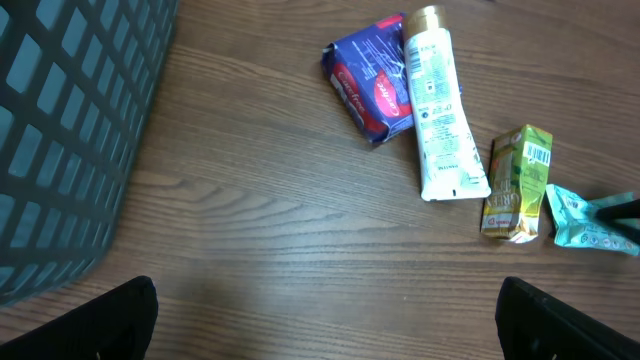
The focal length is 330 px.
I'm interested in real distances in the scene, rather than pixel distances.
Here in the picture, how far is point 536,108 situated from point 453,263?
10.49 inches

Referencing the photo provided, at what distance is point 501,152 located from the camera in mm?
411

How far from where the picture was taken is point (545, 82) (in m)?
0.481

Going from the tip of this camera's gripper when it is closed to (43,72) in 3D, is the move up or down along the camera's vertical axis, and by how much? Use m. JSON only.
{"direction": "up", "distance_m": 0.089}

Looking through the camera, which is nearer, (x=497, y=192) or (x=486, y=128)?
(x=497, y=192)

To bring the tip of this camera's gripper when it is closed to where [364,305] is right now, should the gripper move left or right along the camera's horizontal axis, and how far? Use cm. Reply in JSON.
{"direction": "right", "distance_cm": 4.9}

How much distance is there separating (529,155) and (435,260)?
164 mm

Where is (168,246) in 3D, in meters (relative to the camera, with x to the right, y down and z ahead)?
(-0.160, 0.069, 0.338)

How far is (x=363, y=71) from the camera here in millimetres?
363

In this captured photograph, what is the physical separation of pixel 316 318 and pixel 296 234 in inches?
3.61

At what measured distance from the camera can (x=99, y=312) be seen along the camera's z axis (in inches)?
2.85

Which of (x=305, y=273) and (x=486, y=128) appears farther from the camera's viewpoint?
(x=486, y=128)

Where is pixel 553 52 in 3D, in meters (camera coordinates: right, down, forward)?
(0.360, -0.199, 0.498)

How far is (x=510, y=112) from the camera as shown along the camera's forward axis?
456mm

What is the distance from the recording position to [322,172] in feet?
1.269

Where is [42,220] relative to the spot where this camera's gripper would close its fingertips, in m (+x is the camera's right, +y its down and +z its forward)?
(-0.162, -0.010, 0.093)

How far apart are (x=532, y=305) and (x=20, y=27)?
8.61 inches

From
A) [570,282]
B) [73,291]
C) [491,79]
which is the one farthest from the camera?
[491,79]

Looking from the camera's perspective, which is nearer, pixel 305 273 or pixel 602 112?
pixel 305 273

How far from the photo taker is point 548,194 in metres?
0.418

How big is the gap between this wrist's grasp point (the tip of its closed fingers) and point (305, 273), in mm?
270

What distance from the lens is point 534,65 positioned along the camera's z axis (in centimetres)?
48.5

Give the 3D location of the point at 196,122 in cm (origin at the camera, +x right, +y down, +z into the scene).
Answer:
(-14.4, -6.7, 37.4)

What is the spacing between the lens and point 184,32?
399 millimetres

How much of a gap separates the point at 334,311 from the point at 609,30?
24.78 inches

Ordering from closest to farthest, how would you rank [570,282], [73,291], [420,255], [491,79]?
[73,291] → [420,255] → [570,282] → [491,79]

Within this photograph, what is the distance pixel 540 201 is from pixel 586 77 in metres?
0.272
